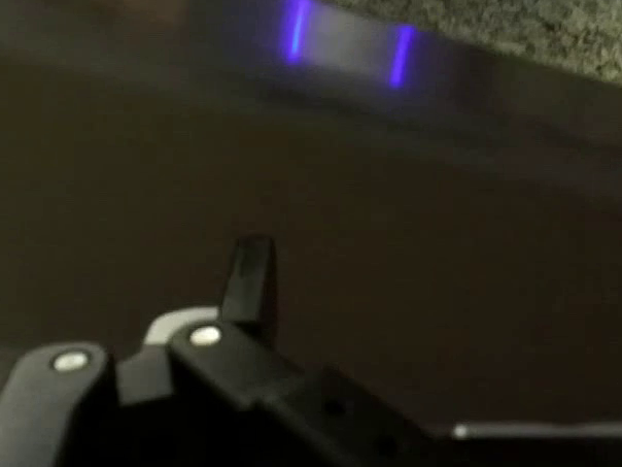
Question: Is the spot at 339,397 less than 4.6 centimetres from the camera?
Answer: no

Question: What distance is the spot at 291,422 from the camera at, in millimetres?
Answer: 90 millimetres

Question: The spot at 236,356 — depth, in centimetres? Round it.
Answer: 11 centimetres

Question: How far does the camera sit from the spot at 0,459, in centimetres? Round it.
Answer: 9 centimetres

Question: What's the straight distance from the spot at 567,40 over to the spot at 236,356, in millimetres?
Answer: 793 millimetres

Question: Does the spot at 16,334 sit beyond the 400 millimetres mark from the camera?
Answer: no

